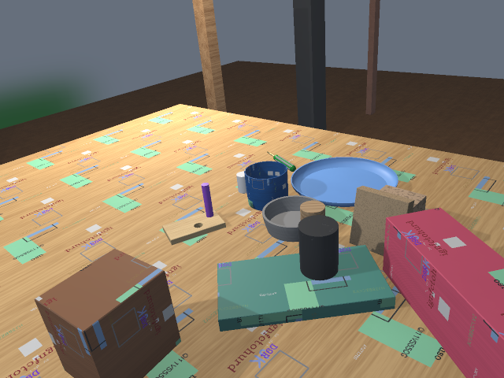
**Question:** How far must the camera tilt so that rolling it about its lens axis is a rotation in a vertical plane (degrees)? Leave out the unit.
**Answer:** 27

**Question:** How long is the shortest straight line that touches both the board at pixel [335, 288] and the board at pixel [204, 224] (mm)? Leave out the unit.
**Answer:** 97

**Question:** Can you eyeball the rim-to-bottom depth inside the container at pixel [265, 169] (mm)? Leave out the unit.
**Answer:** 53

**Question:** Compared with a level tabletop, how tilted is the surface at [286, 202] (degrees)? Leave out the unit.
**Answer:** 80

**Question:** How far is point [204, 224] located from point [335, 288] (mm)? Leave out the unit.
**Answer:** 236

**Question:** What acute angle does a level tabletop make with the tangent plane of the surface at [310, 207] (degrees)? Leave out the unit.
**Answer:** 0

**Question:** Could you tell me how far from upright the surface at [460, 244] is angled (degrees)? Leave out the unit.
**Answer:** 90

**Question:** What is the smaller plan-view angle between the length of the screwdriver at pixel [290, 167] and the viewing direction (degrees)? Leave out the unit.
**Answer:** 23

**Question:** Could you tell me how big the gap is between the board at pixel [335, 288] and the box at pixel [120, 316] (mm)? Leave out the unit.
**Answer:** 41

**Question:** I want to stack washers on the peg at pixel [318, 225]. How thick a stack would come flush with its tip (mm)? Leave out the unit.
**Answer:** 59

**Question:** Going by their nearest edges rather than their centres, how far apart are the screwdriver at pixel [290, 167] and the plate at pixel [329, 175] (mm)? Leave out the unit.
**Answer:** 21

